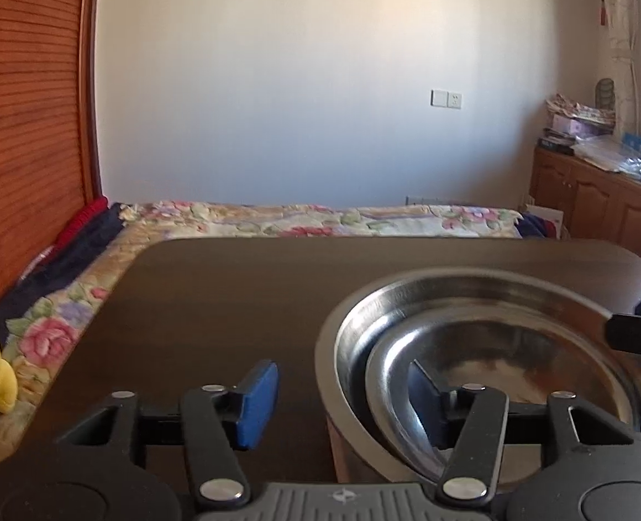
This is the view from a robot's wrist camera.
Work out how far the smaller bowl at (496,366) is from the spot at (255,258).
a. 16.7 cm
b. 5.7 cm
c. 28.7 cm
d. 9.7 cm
c. 28.7 cm
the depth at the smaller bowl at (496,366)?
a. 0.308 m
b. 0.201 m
b. 0.201 m
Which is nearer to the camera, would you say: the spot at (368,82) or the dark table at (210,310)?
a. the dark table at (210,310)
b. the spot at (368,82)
a. the dark table at (210,310)
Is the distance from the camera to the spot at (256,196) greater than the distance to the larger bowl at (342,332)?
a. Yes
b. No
a. Yes
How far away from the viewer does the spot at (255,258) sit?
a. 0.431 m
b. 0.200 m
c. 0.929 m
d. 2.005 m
a. 0.431 m
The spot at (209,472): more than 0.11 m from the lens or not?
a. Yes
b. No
b. No
